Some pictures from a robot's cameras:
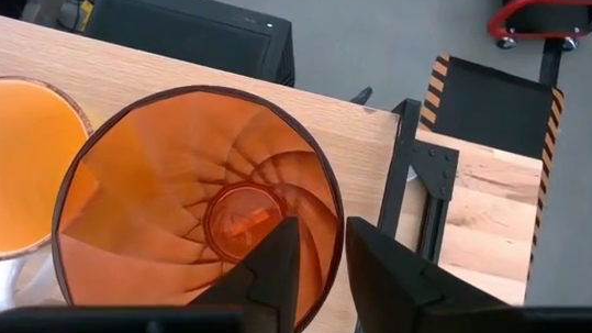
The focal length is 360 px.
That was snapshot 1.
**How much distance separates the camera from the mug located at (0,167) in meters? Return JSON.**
{"estimate_m": 0.17}

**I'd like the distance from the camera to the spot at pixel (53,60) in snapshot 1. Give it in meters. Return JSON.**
{"estimate_m": 0.29}

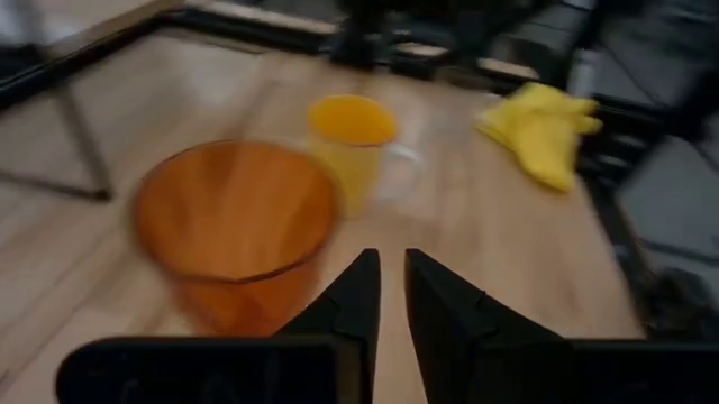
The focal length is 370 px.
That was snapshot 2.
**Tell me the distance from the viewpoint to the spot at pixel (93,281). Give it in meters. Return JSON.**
{"estimate_m": 0.29}

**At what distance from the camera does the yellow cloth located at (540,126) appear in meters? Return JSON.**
{"estimate_m": 0.51}

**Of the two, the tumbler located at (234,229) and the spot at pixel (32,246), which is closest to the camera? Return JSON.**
{"estimate": "tumbler located at (234,229)"}

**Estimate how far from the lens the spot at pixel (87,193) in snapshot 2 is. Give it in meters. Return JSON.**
{"estimate_m": 0.35}

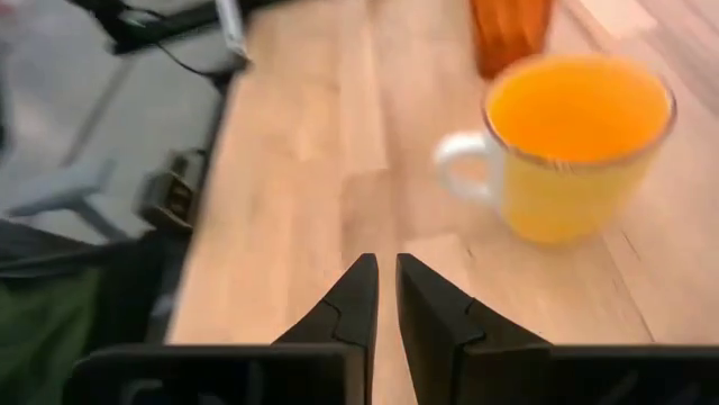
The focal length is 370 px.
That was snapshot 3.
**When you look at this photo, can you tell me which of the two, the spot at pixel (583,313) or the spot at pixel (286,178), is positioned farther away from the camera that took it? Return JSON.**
{"estimate": "spot at pixel (286,178)"}

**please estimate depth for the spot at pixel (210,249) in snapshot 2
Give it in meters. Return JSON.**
{"estimate_m": 0.21}

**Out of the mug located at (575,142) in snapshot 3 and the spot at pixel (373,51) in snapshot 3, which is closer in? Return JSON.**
{"estimate": "mug located at (575,142) in snapshot 3"}

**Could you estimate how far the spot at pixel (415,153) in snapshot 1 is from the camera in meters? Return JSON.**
{"estimate_m": 0.41}

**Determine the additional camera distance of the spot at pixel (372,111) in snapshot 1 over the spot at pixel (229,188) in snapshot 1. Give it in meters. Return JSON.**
{"estimate_m": 0.15}

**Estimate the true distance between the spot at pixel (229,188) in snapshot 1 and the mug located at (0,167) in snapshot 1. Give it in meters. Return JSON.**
{"estimate_m": 0.12}

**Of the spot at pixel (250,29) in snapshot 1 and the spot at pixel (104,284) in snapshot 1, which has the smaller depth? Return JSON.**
{"estimate": "spot at pixel (104,284) in snapshot 1"}

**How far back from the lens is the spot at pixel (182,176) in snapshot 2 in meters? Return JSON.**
{"estimate_m": 0.18}

